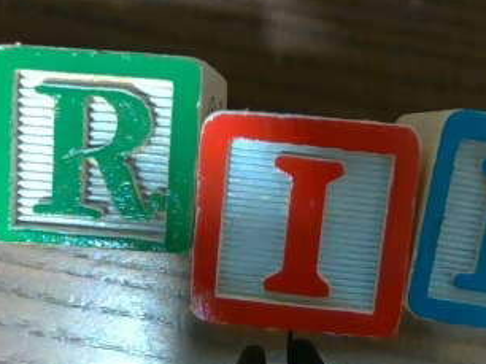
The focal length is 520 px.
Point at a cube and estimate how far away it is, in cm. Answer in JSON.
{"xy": [97, 113], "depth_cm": 7.0}
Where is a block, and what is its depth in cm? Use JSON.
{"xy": [308, 178], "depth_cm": 6.9}
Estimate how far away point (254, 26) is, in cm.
9.7
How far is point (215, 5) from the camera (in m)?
0.10
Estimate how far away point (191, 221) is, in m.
0.07
